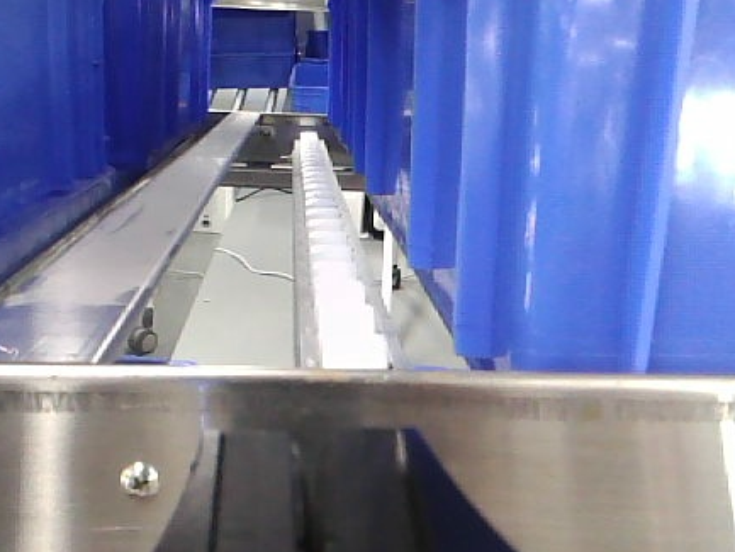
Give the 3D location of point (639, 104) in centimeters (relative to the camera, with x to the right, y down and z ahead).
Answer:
(6.7, -4.2, 21.3)

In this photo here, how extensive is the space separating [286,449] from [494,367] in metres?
0.16

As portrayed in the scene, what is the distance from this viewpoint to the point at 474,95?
0.24 meters

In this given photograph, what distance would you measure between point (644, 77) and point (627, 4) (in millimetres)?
18

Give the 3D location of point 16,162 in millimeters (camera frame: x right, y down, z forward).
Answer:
(-178, -58, 413)

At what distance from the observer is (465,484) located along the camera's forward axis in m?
0.21

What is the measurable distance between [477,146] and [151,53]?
0.51 metres

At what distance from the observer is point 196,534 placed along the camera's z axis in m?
0.09

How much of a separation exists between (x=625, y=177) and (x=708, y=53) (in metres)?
0.04

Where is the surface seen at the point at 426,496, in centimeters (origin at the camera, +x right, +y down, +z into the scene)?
(0.6, 2.4, 9.4)

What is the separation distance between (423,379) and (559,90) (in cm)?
7.9

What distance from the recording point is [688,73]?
21.0cm

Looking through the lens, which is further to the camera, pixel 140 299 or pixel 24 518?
pixel 140 299

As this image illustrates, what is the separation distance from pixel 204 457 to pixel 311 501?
0.02 meters

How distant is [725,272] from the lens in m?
0.23

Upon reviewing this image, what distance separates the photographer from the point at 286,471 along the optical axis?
0.317ft

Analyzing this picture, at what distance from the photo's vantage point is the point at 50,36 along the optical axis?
0.45 meters

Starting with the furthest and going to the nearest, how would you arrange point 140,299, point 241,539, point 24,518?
point 140,299 → point 24,518 → point 241,539

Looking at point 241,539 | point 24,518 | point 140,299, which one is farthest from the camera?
point 140,299

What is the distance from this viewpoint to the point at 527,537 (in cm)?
21.1

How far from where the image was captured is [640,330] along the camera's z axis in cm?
22.2

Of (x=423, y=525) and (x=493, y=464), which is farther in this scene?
(x=493, y=464)

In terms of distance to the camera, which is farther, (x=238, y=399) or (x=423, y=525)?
(x=238, y=399)
